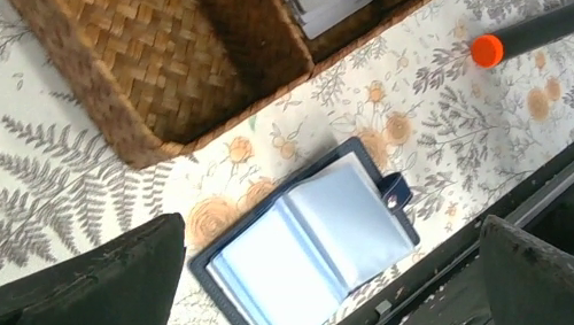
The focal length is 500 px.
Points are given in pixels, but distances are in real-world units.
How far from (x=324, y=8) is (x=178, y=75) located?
0.132 metres

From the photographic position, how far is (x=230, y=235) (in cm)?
34.2

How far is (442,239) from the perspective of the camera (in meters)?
0.447

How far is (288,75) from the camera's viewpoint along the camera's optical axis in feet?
1.070

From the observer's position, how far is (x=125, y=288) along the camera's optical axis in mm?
111

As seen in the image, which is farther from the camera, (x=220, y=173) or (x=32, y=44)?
(x=220, y=173)

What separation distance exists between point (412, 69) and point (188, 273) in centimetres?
26.9

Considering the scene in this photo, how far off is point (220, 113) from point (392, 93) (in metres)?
0.164

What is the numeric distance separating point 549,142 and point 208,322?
0.434m

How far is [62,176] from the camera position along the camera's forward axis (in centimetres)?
30.4

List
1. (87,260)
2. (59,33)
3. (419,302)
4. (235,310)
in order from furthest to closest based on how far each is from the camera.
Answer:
(419,302), (235,310), (59,33), (87,260)

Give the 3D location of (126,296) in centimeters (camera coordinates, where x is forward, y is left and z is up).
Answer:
(11.2, 3.5, -2.9)

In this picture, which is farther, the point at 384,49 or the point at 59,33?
the point at 384,49

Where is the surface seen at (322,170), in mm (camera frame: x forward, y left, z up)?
(362, -27, -6)

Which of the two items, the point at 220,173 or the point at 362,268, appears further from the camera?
the point at 362,268

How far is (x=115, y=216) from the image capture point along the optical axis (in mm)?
315

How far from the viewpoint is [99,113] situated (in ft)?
0.958

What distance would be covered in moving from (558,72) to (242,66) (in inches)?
16.51

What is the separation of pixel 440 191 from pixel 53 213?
31.8cm

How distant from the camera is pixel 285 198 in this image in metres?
0.362

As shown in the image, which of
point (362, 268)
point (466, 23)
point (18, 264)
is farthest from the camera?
point (466, 23)

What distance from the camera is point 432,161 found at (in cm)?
45.1

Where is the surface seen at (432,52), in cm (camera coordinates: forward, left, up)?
(46.5, -14.1, 10.6)
